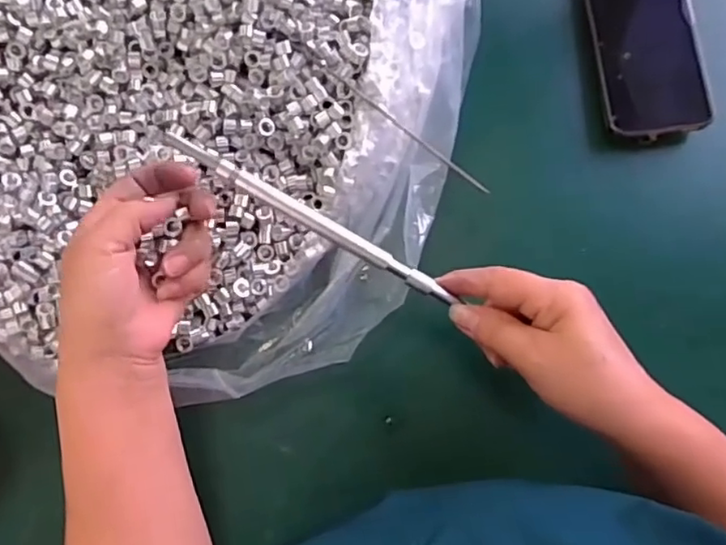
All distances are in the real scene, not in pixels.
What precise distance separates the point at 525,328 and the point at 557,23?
0.267 meters

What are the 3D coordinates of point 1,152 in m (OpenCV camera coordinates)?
(-0.260, -0.086, 0.427)

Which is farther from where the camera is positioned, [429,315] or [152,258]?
[429,315]

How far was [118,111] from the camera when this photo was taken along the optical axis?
1.432 feet

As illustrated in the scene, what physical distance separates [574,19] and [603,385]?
11.86 inches

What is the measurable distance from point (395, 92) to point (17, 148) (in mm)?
276

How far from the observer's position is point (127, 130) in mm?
435

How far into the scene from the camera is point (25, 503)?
42.8cm

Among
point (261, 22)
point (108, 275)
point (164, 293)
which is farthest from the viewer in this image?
point (261, 22)

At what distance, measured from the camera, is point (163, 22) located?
435mm

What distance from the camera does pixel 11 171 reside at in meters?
0.425

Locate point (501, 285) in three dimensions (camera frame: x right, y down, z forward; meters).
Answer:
(0.082, 0.008, 0.368)

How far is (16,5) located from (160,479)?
33.9 cm

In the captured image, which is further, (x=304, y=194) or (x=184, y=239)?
(x=304, y=194)

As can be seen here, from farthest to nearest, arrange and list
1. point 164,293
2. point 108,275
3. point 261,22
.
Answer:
point 261,22 → point 164,293 → point 108,275

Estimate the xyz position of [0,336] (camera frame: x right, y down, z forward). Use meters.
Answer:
(-0.251, 0.045, 0.413)

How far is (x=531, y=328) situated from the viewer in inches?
14.29

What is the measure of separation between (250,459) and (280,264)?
14.2cm

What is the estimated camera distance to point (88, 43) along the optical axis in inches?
16.96

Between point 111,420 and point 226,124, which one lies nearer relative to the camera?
point 111,420

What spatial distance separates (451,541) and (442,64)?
0.303 meters

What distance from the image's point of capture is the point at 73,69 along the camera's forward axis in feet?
1.416

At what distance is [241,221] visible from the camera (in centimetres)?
43.9
